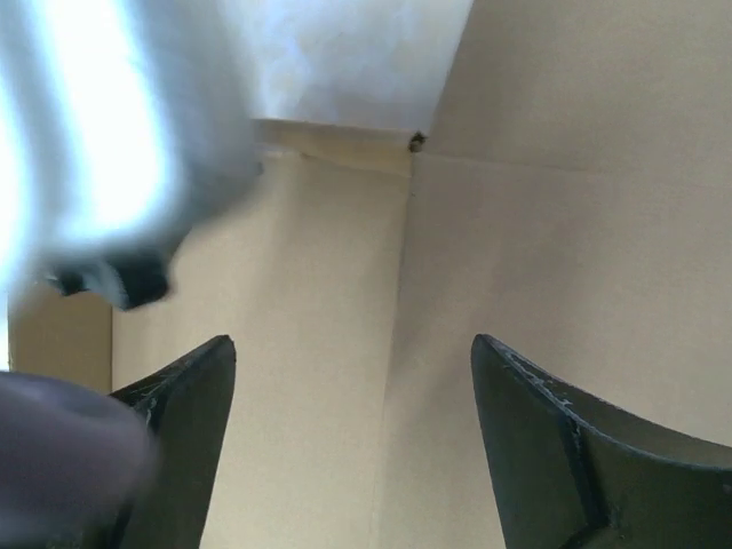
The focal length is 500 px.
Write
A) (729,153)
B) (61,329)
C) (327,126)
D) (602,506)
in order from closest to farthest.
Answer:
(602,506) → (729,153) → (327,126) → (61,329)

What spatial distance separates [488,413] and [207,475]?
0.073 meters

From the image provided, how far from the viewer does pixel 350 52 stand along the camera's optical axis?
224 millimetres

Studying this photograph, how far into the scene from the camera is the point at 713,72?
0.184m

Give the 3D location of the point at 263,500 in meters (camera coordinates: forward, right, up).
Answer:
(0.270, -0.056, -0.124)

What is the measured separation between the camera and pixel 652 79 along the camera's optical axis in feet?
0.626

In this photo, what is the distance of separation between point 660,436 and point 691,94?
16.5cm

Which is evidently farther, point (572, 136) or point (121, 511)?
point (572, 136)

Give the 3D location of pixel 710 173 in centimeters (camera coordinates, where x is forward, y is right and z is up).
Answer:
(18.8, 13.2, 3.9)

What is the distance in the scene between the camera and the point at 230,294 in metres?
0.259

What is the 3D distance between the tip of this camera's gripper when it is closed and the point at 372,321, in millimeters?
89

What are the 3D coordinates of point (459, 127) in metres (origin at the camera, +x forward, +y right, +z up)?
(0.214, 0.040, 0.064)

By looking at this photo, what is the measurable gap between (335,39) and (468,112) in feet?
0.230

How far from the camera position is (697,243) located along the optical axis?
0.628 ft

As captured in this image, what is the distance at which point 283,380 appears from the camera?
256mm

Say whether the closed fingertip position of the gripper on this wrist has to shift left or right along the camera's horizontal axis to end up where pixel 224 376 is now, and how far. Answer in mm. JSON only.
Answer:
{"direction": "left", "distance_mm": 35}

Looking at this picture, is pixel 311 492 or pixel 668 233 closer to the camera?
pixel 668 233

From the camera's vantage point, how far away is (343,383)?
0.808ft

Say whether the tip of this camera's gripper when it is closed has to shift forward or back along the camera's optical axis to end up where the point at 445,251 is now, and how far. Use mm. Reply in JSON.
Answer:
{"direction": "forward", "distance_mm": 73}

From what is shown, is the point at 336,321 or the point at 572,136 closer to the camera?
the point at 572,136

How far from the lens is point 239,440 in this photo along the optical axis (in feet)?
0.883

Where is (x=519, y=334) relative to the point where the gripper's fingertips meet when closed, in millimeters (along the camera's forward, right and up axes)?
(68, 71, -5)

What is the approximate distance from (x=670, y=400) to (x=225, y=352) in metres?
0.179

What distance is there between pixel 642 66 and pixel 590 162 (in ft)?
0.132

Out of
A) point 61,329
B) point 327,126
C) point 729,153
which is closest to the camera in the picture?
point 729,153

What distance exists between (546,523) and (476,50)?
184 mm

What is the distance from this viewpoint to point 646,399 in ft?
0.669
